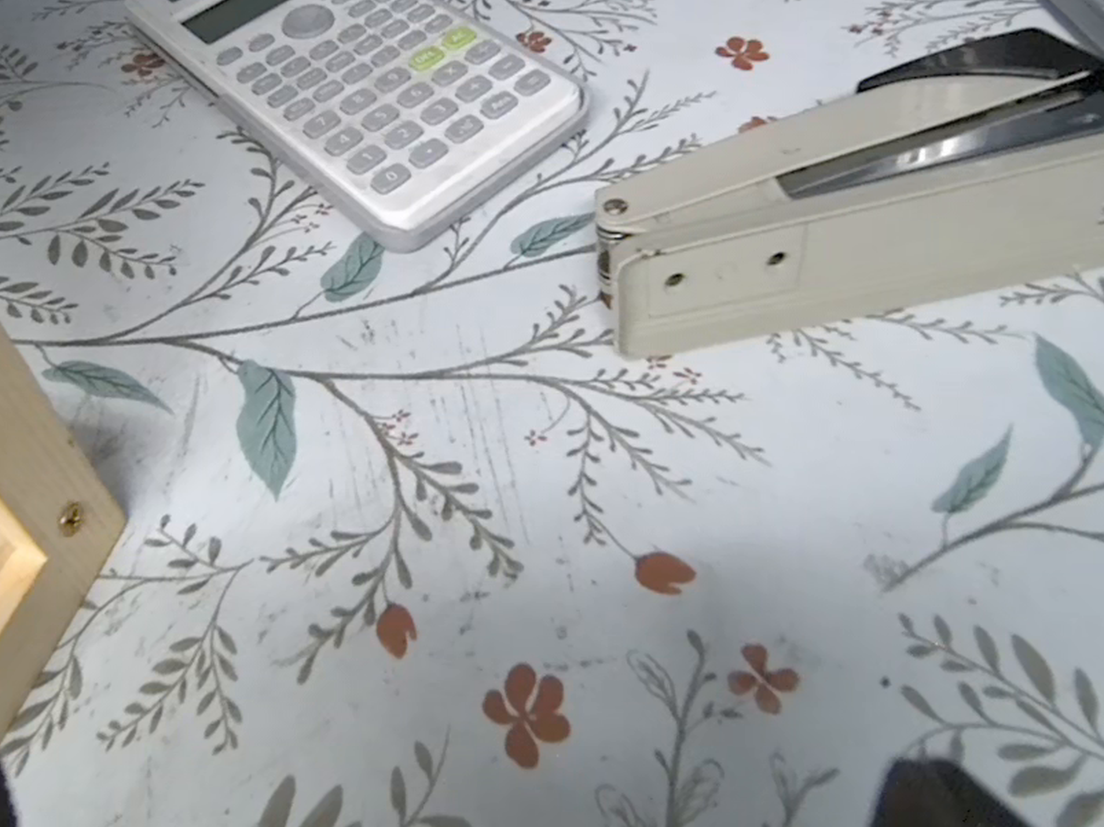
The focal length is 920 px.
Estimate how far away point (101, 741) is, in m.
0.187
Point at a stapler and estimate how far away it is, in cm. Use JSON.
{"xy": [980, 172], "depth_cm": 22.2}
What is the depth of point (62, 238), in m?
0.291
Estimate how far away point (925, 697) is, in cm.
17.8
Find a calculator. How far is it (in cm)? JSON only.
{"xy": [385, 98], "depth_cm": 30.0}
